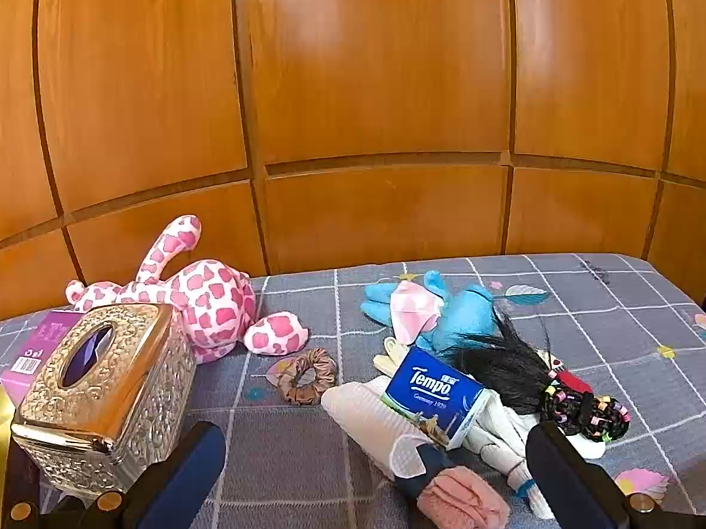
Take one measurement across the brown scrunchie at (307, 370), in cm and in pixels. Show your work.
True span ≈ 6.2 cm
Edges: (286, 400), (330, 356)
Span in pixels = √((330 − 286)² + (400 − 356)²) = 62 px
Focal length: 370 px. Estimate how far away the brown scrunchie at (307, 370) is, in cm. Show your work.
Distance = focal length × true span / span in pixels = 370 × 6.2 / 62 = 37.0 cm
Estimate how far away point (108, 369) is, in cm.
22.2
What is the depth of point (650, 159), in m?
0.532
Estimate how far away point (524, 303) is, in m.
0.469
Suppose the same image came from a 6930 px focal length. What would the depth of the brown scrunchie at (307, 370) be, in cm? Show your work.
Distance = focal length × true span / span in pixels = 6930 × 6.2 / 62 = 693.0 cm
